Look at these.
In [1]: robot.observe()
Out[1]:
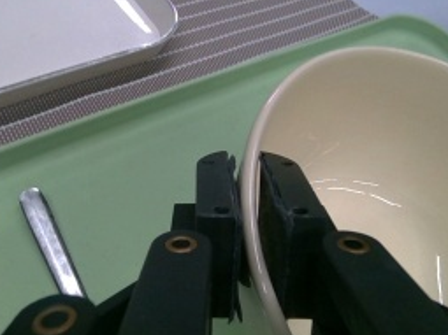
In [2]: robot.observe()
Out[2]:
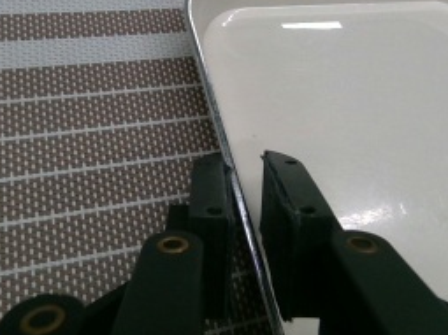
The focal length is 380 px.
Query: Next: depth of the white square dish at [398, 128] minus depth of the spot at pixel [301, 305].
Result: The front-to-back separation from the spot at pixel [301, 305] back to the white square dish at [398, 128] is 63 millimetres.
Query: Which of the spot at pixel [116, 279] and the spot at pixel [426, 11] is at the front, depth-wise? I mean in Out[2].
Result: Between the spot at pixel [426, 11] and the spot at pixel [116, 279], the nearer to the camera turns out to be the spot at pixel [116, 279].
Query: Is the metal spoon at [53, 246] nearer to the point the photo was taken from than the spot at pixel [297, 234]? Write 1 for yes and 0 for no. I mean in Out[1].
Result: 0
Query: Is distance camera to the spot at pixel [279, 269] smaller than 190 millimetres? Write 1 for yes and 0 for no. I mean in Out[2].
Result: 1
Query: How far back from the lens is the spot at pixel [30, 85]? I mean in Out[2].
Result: The range from the camera to the spot at pixel [30, 85] is 113 millimetres.
